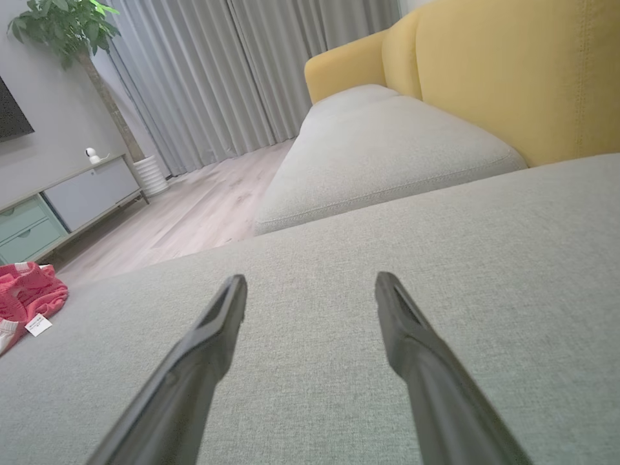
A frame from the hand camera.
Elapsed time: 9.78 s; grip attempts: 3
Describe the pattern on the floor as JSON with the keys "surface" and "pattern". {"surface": "floor", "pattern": "wood grain"}
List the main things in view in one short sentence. A grey and yellow sofa, grey curtains, a potted plant, a low cabinet, a pinkish-red cloth and two gripper fingers are in view.
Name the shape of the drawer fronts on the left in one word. Rectangular
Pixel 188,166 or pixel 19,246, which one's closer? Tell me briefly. Pixel 19,246 is the nearer one.
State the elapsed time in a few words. 9.78 s elapsed
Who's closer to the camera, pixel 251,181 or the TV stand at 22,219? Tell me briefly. The TV stand at 22,219, it seems.
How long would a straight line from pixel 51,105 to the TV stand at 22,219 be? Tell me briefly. roughly 1.34 m
